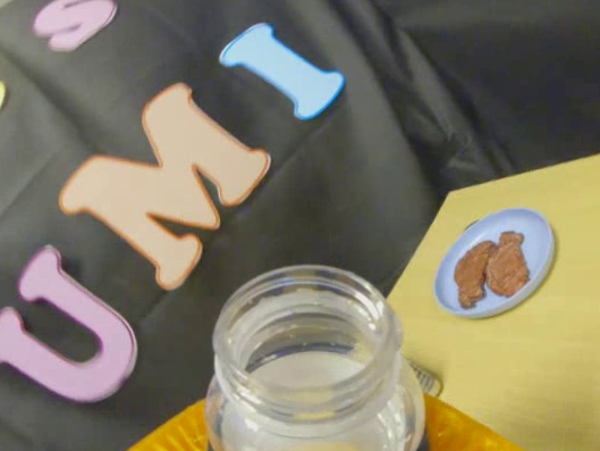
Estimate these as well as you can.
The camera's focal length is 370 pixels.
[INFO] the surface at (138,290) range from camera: 61.6 centimeters
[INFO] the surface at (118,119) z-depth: 65.2 centimeters
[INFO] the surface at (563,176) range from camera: 52.9 centimeters
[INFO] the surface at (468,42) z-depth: 89.2 centimeters
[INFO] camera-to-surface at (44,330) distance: 53.6 centimeters
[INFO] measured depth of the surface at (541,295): 38.1 centimeters
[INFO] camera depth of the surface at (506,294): 41.0 centimeters
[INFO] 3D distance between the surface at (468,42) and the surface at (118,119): 96.0 centimeters
